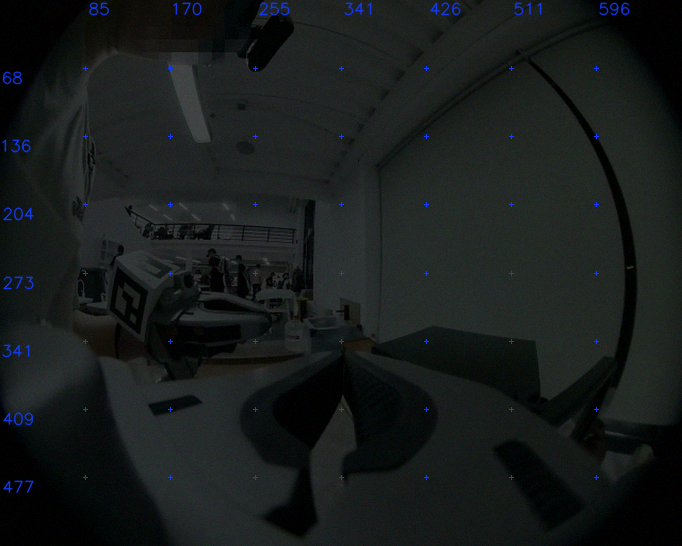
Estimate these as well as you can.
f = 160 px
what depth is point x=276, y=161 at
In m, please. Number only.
2.01
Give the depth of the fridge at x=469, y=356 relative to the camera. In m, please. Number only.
0.31
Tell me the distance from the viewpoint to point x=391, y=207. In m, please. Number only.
1.55
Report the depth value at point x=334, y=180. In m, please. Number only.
2.36
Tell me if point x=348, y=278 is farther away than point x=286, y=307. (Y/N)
N
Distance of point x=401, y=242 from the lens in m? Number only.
1.42
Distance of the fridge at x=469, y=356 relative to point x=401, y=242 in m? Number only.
1.24
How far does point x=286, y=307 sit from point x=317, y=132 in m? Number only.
2.74
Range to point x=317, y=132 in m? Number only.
1.55
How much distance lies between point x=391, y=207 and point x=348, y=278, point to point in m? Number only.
0.97
